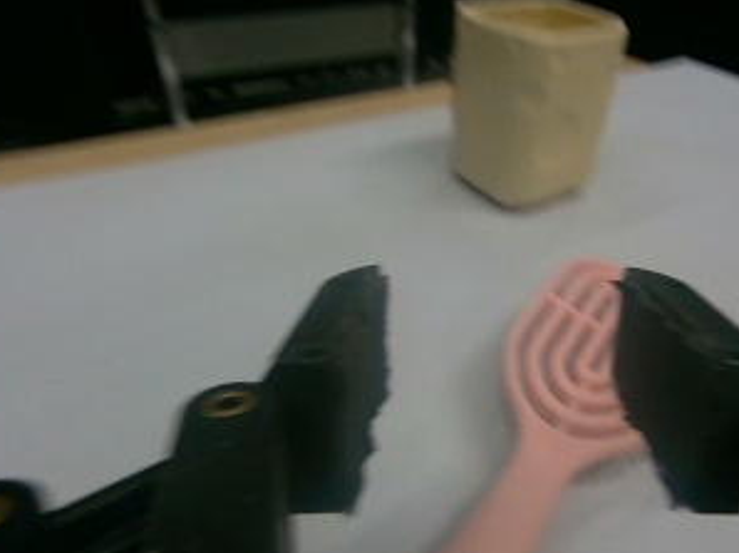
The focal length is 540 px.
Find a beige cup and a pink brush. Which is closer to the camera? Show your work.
Beige cup: pixel (536, 63), depth ≈ 29.4 cm
Pink brush: pixel (574, 430), depth ≈ 19.9 cm
Compare the depths: 19.9 < 29.4
Closer: pink brush
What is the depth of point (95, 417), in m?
0.22
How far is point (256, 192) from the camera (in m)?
0.36
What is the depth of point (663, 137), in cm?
46.8
